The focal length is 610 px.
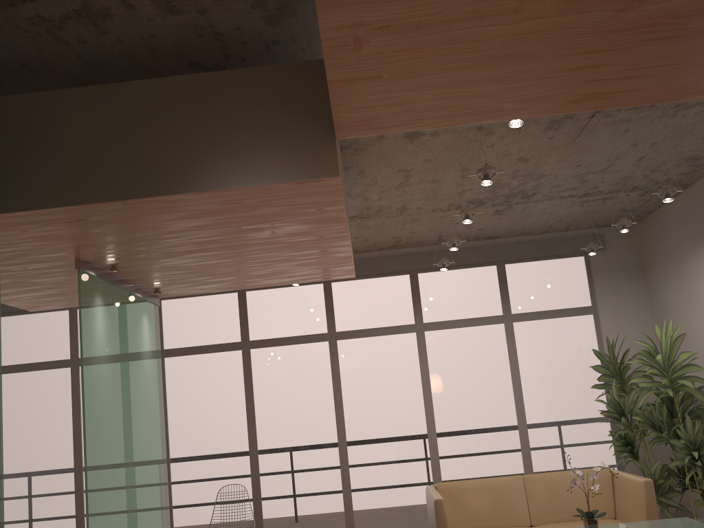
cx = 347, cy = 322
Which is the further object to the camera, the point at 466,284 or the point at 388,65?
the point at 466,284

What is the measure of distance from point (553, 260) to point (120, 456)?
525 cm

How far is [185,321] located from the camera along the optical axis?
717 cm

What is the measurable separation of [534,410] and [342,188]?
468 cm

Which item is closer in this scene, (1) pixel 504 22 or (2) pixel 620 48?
(1) pixel 504 22

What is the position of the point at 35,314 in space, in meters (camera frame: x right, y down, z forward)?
(-3.74, -0.10, 7.27)

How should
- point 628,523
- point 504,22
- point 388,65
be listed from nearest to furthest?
point 504,22, point 388,65, point 628,523

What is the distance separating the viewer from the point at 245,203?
2932 mm

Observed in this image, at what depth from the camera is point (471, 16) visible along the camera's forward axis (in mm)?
1945

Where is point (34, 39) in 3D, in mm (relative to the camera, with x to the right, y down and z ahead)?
(-1433, -1299, 2781)

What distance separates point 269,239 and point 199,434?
4.04 meters

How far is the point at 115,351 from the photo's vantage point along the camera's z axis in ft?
13.0

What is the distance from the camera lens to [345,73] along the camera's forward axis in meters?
2.21

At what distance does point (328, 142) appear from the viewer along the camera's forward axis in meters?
2.74

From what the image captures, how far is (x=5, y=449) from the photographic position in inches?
278

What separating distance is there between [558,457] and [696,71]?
16.7 ft

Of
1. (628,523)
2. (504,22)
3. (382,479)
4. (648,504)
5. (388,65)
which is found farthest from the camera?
(382,479)

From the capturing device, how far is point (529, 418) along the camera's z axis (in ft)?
22.4

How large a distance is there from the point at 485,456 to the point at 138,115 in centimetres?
532

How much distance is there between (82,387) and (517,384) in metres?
4.86

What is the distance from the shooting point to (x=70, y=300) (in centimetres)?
465

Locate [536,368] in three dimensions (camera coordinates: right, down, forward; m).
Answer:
(2.15, 0.52, 6.91)
